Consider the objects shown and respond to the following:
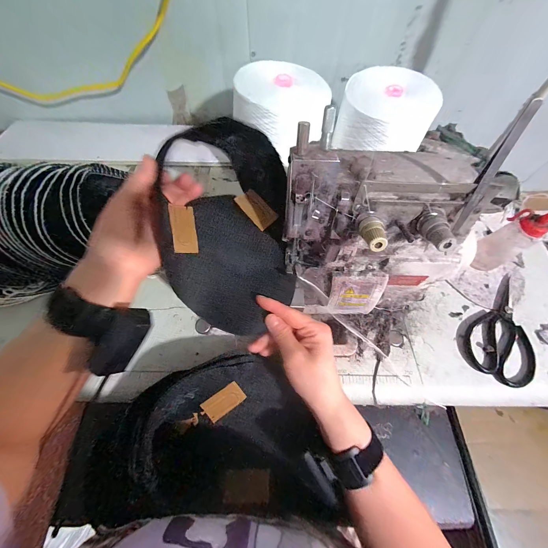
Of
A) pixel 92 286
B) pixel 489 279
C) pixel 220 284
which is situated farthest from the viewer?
pixel 489 279

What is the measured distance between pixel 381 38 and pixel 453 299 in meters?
0.54

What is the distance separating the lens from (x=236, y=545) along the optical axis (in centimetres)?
20.0

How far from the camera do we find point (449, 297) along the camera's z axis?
42.7 cm

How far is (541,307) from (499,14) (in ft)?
1.77

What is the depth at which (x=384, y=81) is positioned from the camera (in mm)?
412

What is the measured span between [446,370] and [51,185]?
2.071 ft

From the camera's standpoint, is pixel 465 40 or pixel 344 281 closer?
pixel 344 281

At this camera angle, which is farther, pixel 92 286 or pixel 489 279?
pixel 489 279

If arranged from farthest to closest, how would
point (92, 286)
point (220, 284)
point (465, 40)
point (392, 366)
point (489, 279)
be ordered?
point (465, 40)
point (489, 279)
point (392, 366)
point (220, 284)
point (92, 286)

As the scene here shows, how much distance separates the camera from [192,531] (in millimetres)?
205

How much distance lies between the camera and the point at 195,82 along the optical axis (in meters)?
0.58

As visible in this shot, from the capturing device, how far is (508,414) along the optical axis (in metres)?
0.57

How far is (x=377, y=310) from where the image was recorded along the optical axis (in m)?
0.41

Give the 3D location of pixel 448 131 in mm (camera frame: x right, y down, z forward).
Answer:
(381, -310, 541)

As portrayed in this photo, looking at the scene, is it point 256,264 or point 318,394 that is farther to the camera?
point 256,264

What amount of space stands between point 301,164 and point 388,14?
1.684 feet

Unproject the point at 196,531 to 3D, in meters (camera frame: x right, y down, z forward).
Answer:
(-0.064, 0.213, 0.205)

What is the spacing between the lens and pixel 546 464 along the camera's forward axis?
1.737ft

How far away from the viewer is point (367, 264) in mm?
331

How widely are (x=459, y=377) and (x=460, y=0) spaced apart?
682 mm

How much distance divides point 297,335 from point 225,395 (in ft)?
0.45

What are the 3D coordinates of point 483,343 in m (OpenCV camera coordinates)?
(0.327, 0.110, 0.389)
